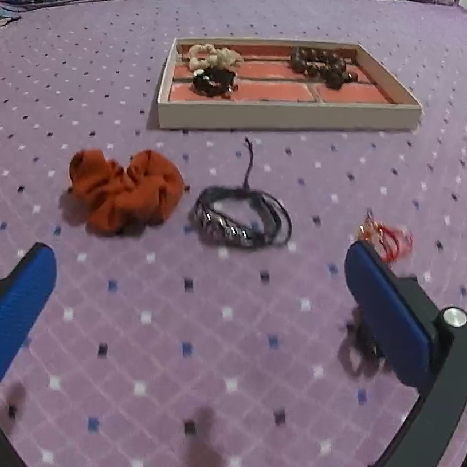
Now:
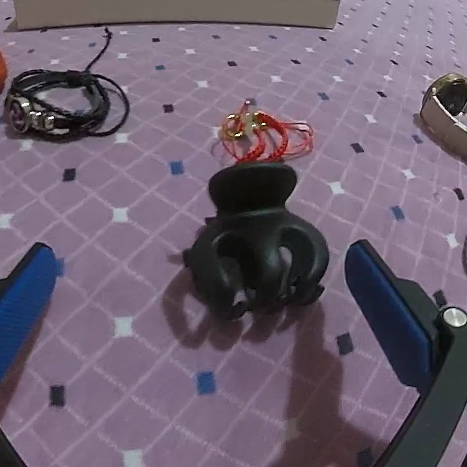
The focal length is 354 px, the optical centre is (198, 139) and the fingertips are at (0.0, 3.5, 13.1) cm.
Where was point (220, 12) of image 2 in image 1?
[331, 123]
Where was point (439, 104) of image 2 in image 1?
out of view
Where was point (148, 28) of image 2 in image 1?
[275, 136]
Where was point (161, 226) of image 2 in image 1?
[332, 309]
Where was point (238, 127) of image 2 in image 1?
[367, 236]
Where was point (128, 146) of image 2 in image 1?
[298, 253]
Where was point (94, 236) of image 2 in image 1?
[293, 321]
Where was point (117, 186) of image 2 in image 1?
[298, 283]
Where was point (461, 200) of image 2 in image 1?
out of view
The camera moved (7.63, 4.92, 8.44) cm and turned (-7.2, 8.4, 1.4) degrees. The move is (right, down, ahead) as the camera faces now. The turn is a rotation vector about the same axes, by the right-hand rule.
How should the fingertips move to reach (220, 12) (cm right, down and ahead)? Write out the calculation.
Same point in image 1: (331, 123)
Lens distortion: too large to triangulate
Depth ≈ 32.5 cm
Right of the camera ≈ 2.1 cm
Down from the camera ≈ -12.2 cm
From the fingertips = (right, down, depth) - fingertips = (2.1, -12.2, 32.5) - (0.0, 3.5, 13.1) = (2.1, -15.7, 19.4) cm
Between the fingers? no
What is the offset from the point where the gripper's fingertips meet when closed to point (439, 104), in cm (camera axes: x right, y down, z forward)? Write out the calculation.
Same point in image 1: out of view, so can't triangulate
Depth ≈ 20.0 cm
Right of the camera ≈ 16.5 cm
Down from the camera ≈ -2.4 cm
From the fingertips = (right, down, depth) - fingertips = (16.5, -2.4, 20.0) - (0.0, 3.5, 13.1) = (16.5, -5.9, 6.9) cm
Between the fingers? no
